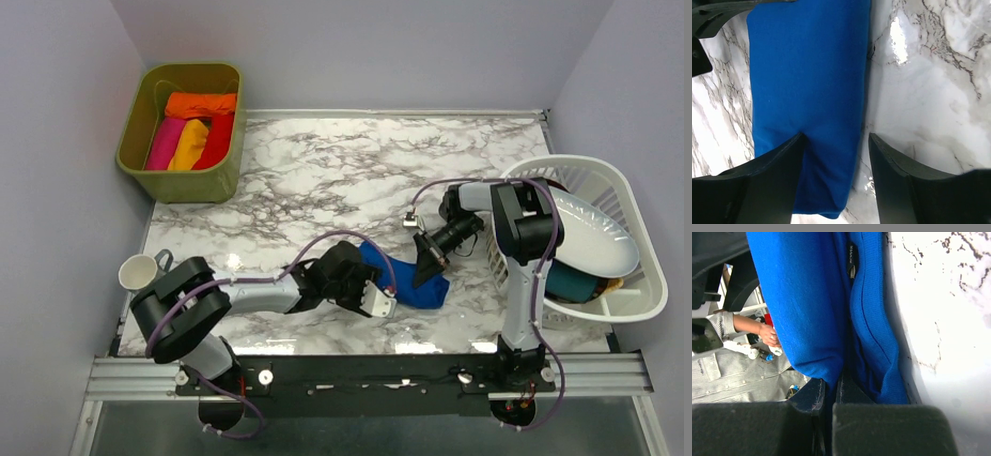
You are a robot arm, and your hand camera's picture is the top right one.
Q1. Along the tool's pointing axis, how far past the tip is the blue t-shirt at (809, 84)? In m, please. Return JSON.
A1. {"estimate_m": 0.017}

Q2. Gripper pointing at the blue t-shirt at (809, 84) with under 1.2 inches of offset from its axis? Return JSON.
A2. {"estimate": false}

